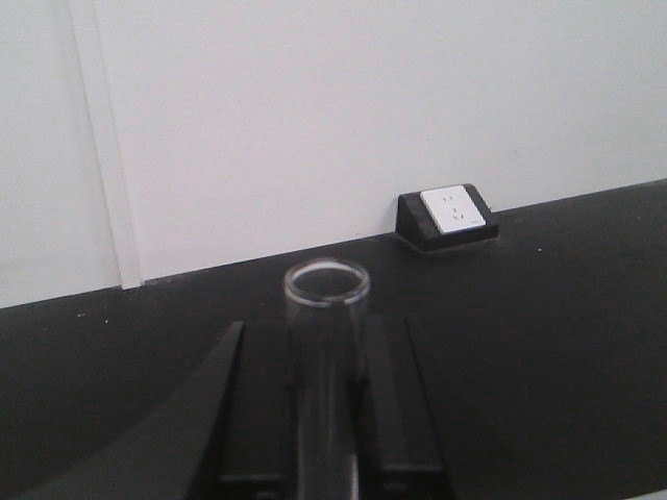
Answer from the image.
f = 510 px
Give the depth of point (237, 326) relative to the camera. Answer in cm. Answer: around 11.5 centimeters
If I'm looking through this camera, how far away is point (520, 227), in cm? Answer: around 90.3 centimeters
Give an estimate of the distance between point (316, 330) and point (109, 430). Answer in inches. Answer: around 18.3 inches
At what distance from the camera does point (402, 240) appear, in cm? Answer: around 85.8 centimeters
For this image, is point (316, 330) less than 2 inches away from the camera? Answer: nope
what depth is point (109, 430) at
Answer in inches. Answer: around 19.0 inches
